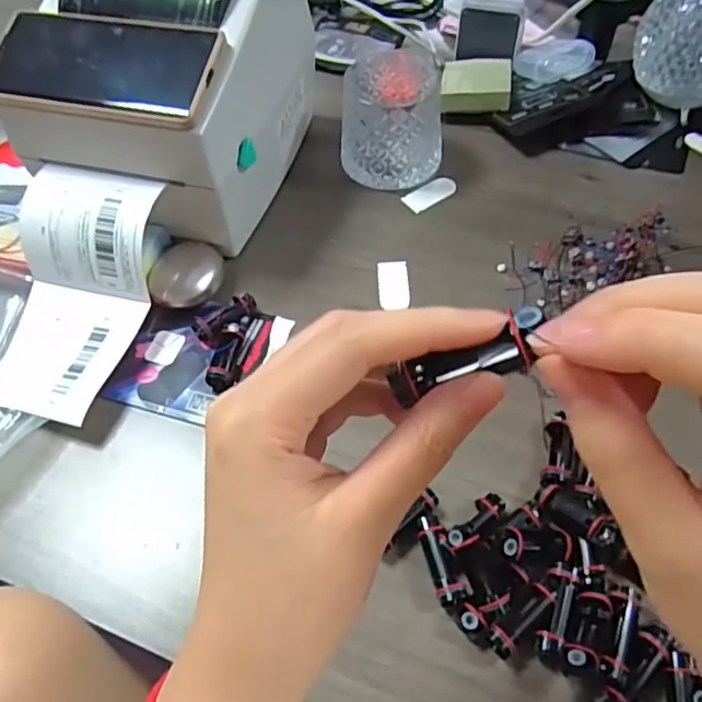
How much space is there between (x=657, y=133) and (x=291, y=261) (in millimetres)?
360

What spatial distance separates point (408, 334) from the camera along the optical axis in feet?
0.544

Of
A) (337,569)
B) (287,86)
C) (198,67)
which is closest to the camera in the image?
(337,569)

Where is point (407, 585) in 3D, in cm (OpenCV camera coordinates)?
(3.2, 13.5, 35.6)

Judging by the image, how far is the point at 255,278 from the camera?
1.625 ft

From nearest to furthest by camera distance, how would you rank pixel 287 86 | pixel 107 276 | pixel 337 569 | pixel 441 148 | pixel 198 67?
pixel 337 569 < pixel 198 67 < pixel 107 276 < pixel 287 86 < pixel 441 148

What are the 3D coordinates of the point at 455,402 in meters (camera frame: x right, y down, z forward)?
(0.030, 0.015, 0.176)

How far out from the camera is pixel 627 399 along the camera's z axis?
14.5 centimetres

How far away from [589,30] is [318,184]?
13.07 inches

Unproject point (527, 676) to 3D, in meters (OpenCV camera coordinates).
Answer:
(0.093, 0.171, 0.326)

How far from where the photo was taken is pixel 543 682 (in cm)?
32.4

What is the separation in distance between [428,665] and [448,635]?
1.9cm

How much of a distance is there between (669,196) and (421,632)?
40.8cm

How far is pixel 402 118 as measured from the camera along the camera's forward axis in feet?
1.636

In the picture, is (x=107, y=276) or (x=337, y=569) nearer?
(x=337, y=569)

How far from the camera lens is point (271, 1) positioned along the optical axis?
1.483 ft

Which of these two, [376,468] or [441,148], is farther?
[441,148]

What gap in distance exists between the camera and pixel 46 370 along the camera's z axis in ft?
1.426

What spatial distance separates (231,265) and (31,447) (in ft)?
0.645

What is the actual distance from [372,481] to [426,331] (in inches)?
1.75

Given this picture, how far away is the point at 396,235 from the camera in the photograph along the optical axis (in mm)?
515

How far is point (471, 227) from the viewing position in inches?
20.28

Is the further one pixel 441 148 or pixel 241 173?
pixel 441 148
